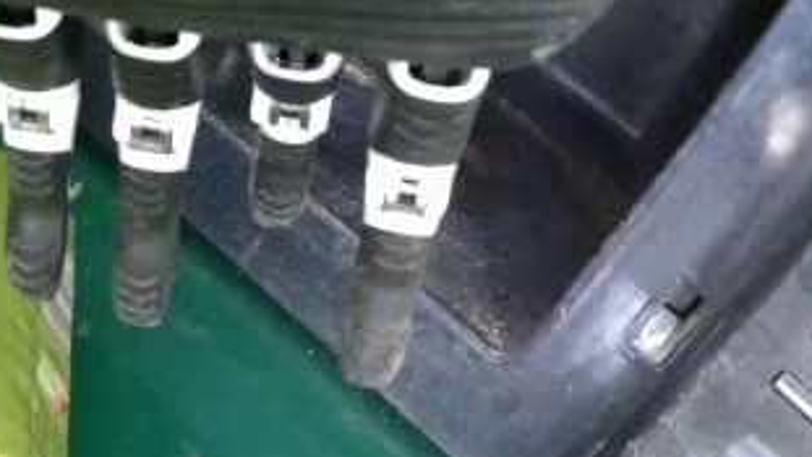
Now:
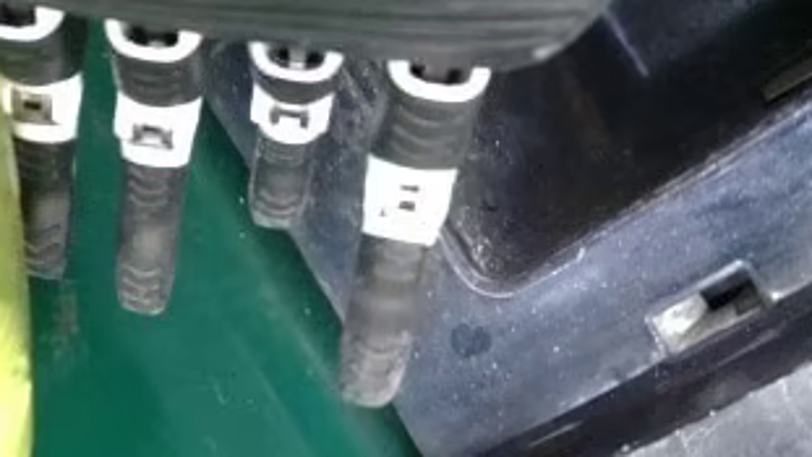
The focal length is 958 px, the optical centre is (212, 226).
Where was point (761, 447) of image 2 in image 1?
[726, 408]
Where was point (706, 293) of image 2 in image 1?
[671, 306]
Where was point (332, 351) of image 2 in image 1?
[412, 444]
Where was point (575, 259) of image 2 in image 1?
[562, 318]
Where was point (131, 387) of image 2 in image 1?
out of view
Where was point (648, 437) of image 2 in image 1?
[643, 428]
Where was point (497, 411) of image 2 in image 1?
[545, 451]
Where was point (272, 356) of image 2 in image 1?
out of view
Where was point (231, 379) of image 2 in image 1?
out of view
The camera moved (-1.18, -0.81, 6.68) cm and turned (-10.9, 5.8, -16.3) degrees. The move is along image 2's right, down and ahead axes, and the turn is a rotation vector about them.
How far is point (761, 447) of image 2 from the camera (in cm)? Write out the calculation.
Same point in image 1: (726, 408)
Lens distortion: too large to triangulate
Estimated depth ≈ 15.4 cm
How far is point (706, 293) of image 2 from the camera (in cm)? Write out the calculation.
Same point in image 1: (671, 306)
Lens distortion: too large to triangulate
Estimated depth ≈ 18.2 cm
